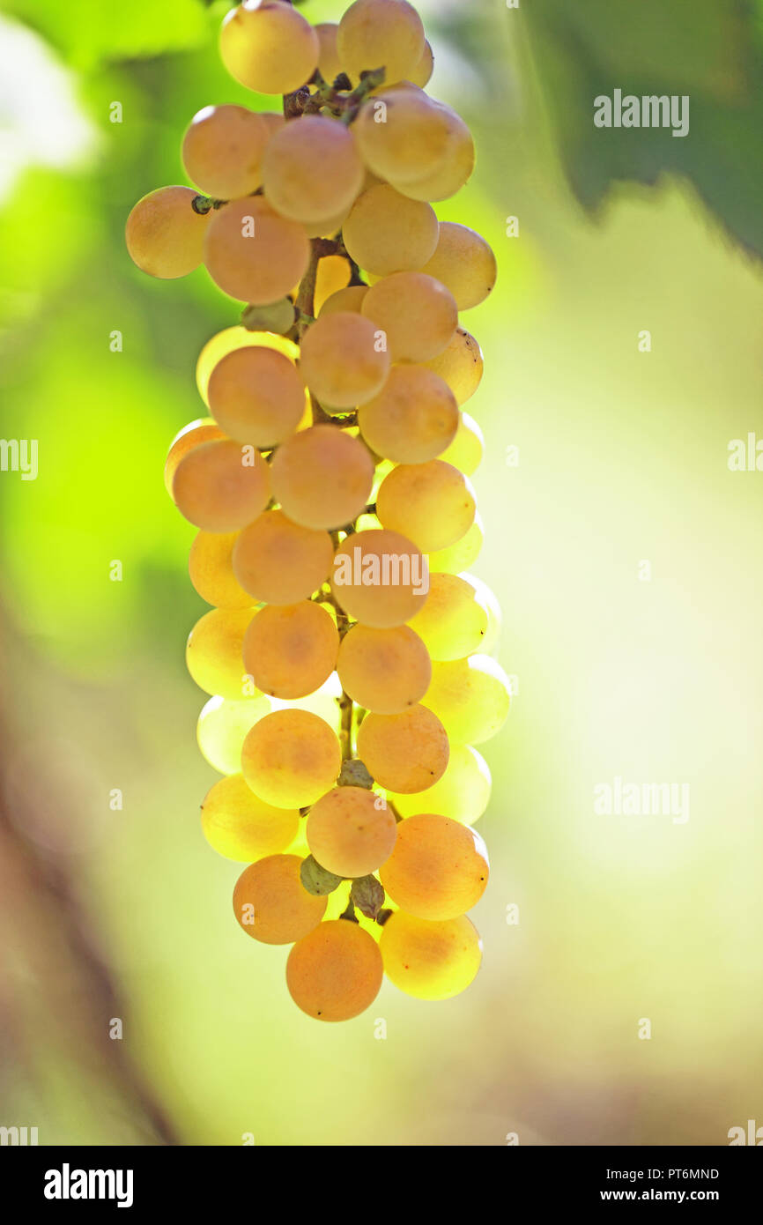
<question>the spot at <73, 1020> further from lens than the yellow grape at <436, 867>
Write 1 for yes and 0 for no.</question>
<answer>1</answer>
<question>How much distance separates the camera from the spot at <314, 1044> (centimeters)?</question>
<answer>27 cm.</answer>
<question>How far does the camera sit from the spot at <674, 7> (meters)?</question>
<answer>0.26 m.</answer>
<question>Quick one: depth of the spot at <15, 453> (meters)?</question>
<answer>0.26 m.</answer>
